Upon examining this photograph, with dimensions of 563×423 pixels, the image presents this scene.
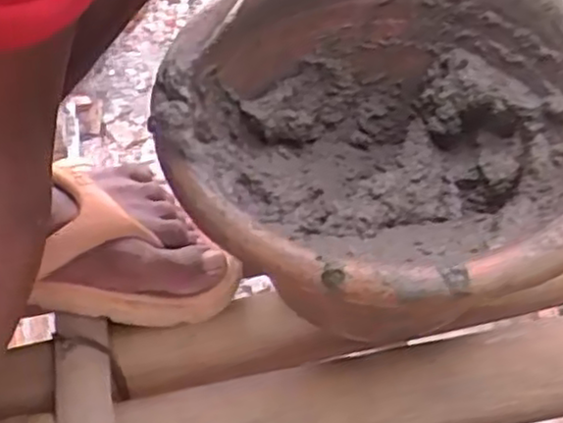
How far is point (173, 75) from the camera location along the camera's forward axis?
1.328 ft

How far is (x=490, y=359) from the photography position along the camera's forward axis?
45.6cm

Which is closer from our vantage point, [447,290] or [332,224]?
[447,290]

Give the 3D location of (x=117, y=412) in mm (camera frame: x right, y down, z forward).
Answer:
(-103, 126, 440)

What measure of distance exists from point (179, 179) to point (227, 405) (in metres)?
0.158

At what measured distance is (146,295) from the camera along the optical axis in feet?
1.535

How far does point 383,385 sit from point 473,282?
0.465 feet

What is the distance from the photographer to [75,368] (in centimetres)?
45.5

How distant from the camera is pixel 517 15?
0.466 m

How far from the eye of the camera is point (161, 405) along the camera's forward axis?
0.444 m

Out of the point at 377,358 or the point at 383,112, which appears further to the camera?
the point at 383,112

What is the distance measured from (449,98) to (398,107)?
0.051 m

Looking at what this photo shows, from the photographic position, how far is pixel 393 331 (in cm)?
46.3

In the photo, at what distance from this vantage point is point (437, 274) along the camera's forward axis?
32.5cm

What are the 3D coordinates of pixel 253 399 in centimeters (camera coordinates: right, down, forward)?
(-1.7, 11.7, 44.4)

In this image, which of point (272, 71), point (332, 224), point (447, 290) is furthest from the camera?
point (272, 71)

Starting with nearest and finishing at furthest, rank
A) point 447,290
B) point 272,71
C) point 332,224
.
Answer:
point 447,290 → point 332,224 → point 272,71

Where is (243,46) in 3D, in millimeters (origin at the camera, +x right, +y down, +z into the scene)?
(-24, -103, 464)

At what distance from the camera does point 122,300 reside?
18.66 inches

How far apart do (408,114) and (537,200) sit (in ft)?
0.410

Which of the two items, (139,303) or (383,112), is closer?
(139,303)

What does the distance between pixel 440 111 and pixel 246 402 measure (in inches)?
9.08

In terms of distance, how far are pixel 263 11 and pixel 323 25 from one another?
0.148 ft
